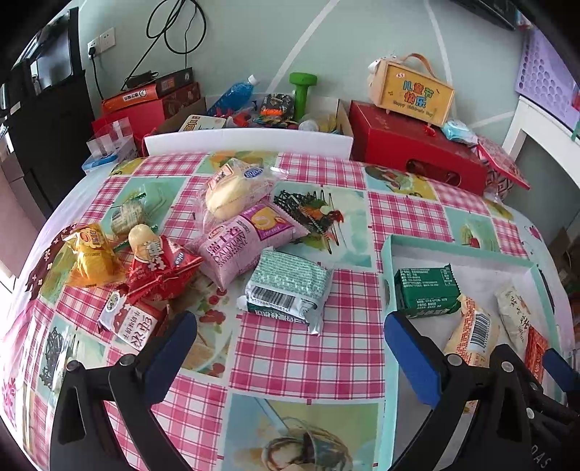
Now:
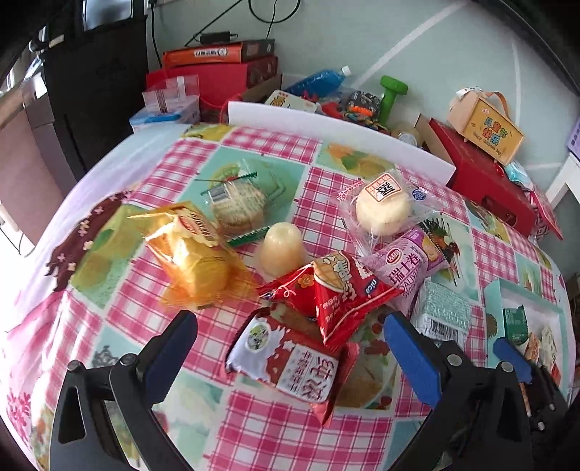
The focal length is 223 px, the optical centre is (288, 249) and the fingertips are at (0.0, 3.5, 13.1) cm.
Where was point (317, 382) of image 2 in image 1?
[140, 334]
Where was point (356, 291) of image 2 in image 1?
[166, 263]
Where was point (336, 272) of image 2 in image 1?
[147, 249]
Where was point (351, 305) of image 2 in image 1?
[160, 274]
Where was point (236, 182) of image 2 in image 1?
[127, 203]
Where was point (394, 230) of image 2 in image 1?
[233, 211]
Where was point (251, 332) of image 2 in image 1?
[110, 299]
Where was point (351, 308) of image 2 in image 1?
[159, 276]
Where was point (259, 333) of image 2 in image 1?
[113, 299]
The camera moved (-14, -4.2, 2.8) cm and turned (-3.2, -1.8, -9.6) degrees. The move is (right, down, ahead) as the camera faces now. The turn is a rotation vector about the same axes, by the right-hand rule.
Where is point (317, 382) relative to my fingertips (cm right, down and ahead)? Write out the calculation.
In image 1: (140, 334)
Lens distortion: too large to triangulate
Estimated depth ≈ 11.9 cm
Right of the camera ≈ 1.7 cm
Down from the camera ≈ 8.2 cm
From the fingertips = (right, down, depth) − fingertips = (1.7, 8.2, 11.9) − (0.0, 3.5, 13.1) = (1.7, 4.7, -1.2) cm
Would closing now pinch that exact spot? no
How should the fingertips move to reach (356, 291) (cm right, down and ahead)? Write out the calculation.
In image 1: (166, 263)
Lens distortion: too large to triangulate
Estimated depth ≈ 13.9 cm
Right of the camera ≈ 4.4 cm
Down from the camera ≈ 2.7 cm
From the fingertips = (right, down, depth) − fingertips = (4.4, 2.7, 13.9) − (0.0, 3.5, 13.1) = (4.4, -0.8, 0.8) cm
Would closing now pinch that exact spot? maybe
